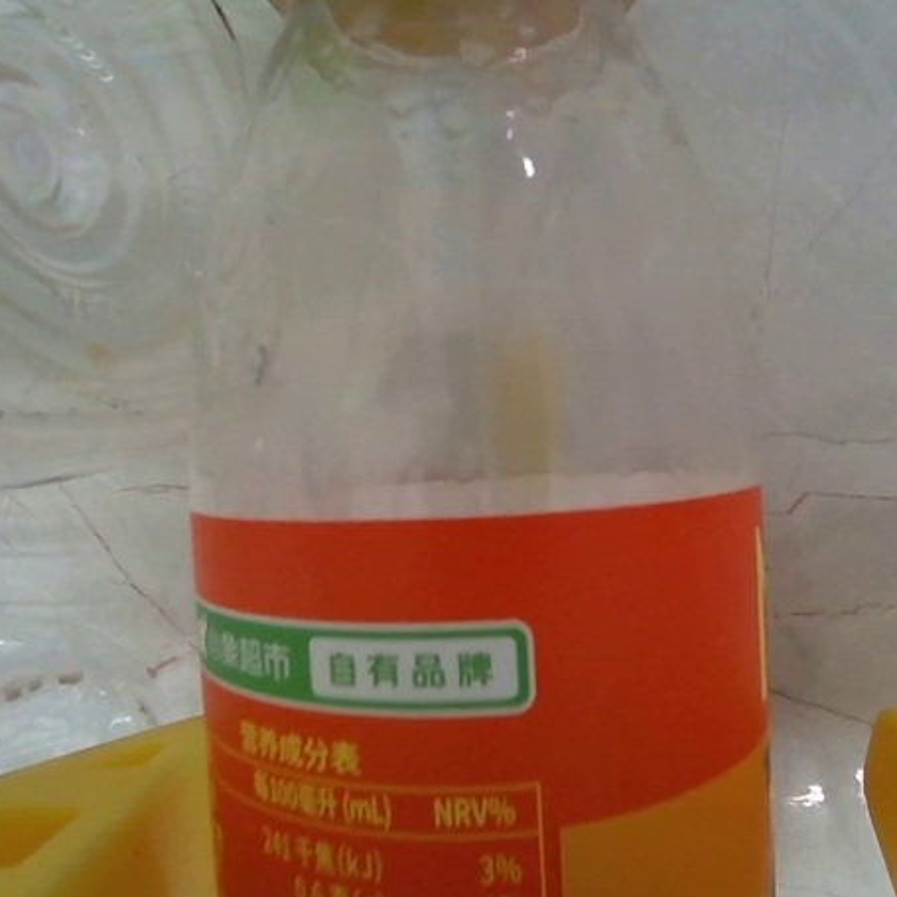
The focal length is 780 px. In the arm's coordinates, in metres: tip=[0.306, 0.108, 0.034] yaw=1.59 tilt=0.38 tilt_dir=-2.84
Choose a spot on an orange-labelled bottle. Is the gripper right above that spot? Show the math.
Orange-labelled bottle: at (485, 694)
Where the gripper would land: (573, 684)
Error right in the picture ≈ -0.001 m
Error up in the picture ≈ 0.022 m
Picture right, in the arm's axes = (cos(yaw), sin(yaw)) = (cos(1.59), sin(1.59)) = (-0.019, 1.000)
Picture up, in the arm's axes = (-sin(yaw), cos(yaw)) = (-1.000, -0.019)
Move = error right * picture right + error up * picture up = -0.001 * (-0.019, 1.000) + 0.022 * (-1.000, -0.019) = (-0.022, -0.001) m
Target = tip + move = (0.306, 0.108) + (-0.022, -0.001) = (0.284, 0.107) m
Length of the move = sqrt((-0.022)^2 + (-0.001)^2) = 0.022 m
Lined up (within 0.02 m)? 0.022 >= 0.02, so no
